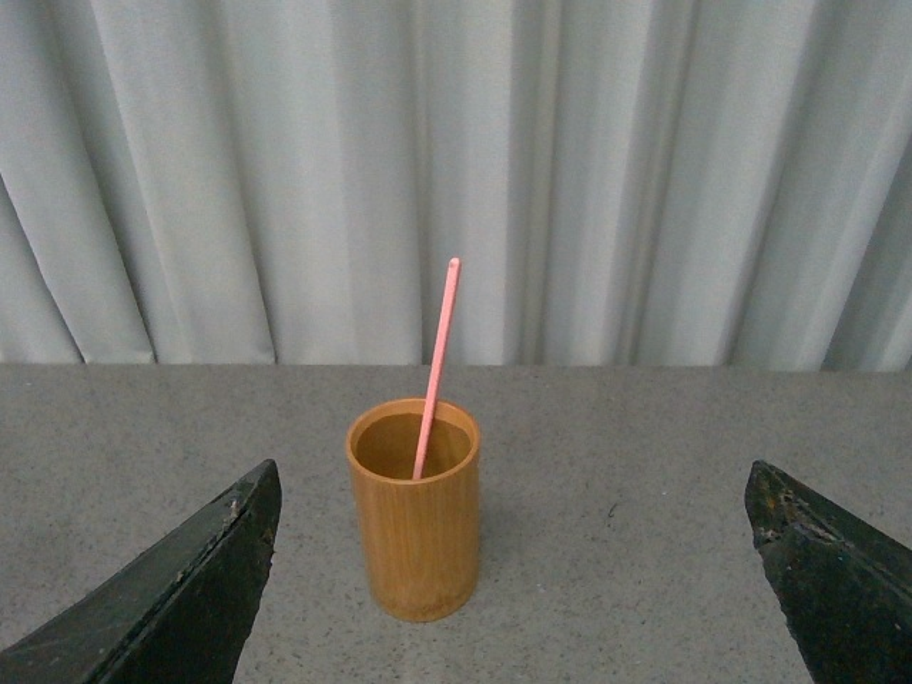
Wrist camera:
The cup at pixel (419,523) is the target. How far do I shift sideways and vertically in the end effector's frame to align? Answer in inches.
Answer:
1.2 left, then 7.2 down
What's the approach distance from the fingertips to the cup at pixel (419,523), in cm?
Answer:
15.9
